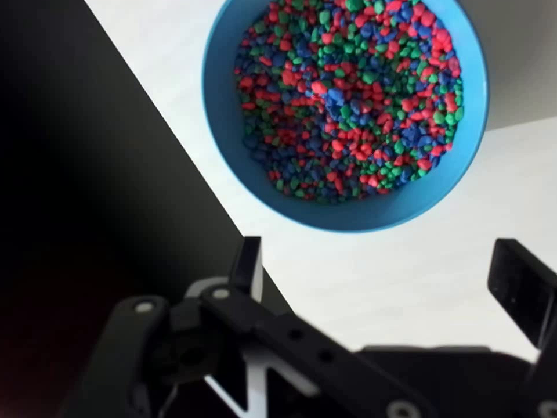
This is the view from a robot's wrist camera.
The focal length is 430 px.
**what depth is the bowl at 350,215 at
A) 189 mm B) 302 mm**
B

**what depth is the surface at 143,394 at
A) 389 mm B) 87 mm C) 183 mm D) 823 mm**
B

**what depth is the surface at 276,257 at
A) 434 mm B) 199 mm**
A

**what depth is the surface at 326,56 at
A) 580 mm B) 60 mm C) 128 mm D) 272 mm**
D

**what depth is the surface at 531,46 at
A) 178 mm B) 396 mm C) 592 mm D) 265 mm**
D

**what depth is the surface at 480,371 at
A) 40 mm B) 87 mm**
B

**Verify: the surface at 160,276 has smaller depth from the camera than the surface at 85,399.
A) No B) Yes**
A

